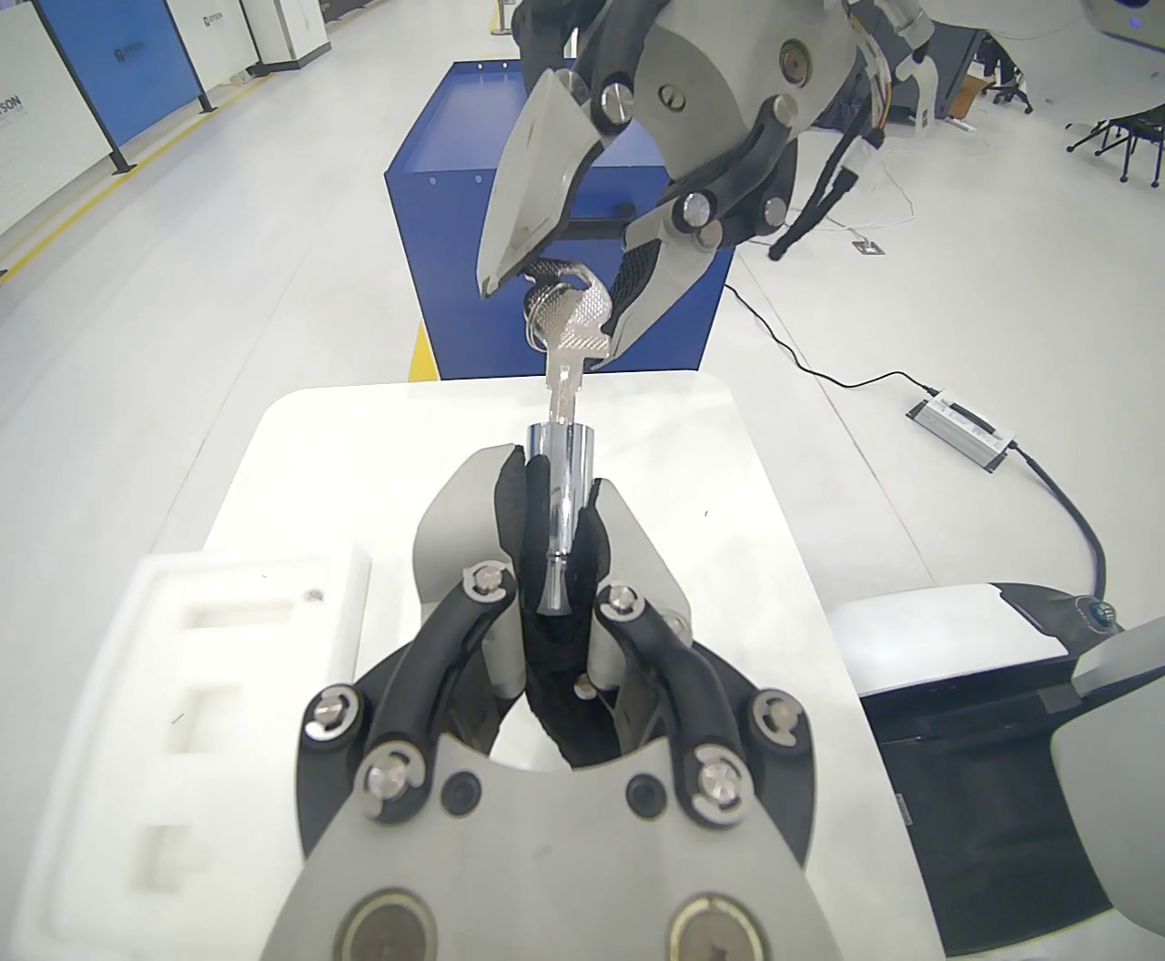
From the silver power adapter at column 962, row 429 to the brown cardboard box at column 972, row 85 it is 4.649 m.
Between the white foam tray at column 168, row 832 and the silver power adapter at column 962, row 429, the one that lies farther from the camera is the silver power adapter.
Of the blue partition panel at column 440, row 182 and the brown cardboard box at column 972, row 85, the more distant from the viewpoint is the brown cardboard box.
